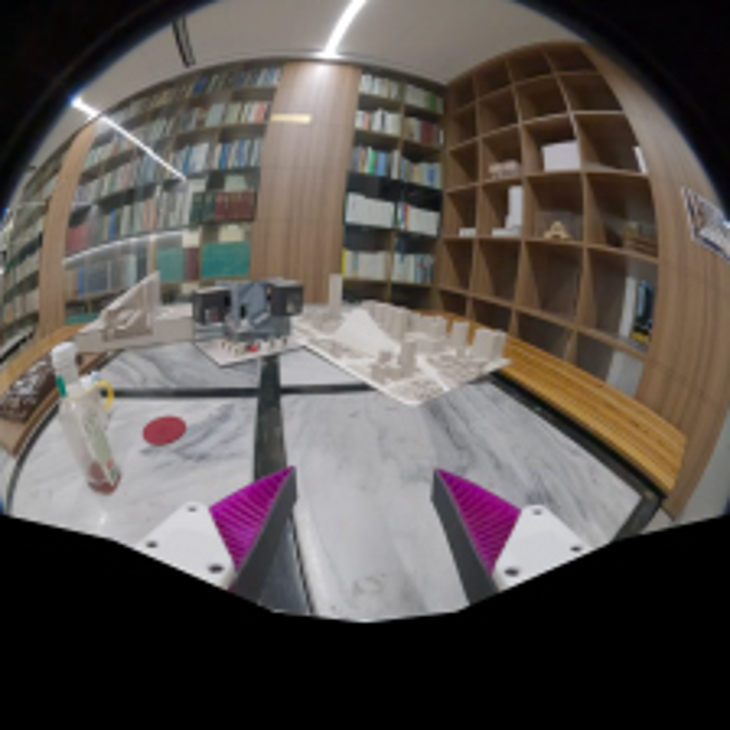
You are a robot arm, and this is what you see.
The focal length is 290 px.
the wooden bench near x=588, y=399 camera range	0.8 m
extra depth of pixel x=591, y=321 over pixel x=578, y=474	0.9 m
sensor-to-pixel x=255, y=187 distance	2.0 m
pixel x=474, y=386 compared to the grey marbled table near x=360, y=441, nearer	The grey marbled table near x=360, y=441
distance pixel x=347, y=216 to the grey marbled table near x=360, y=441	2.2 m
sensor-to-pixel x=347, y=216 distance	2.2 m
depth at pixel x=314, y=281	2.3 m
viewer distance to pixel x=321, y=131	1.8 m
